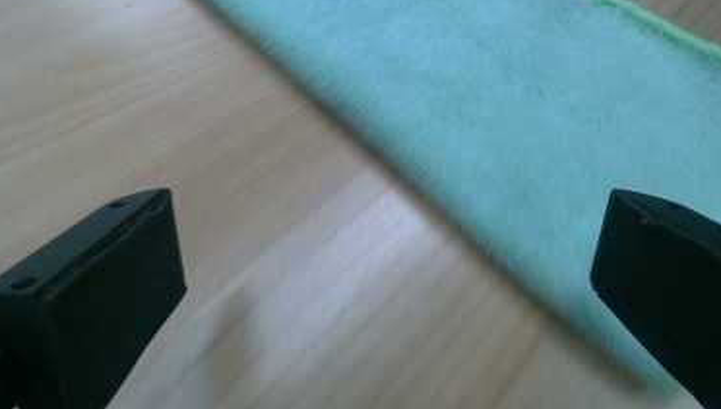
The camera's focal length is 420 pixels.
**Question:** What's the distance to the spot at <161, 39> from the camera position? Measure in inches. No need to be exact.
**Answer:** approximately 7 inches

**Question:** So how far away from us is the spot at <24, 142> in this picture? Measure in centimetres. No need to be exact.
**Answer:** approximately 14 centimetres

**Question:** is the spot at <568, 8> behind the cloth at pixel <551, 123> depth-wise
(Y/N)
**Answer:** Y

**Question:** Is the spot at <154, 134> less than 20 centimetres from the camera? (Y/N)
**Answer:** Y

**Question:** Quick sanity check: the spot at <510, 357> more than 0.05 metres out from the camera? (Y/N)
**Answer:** Y

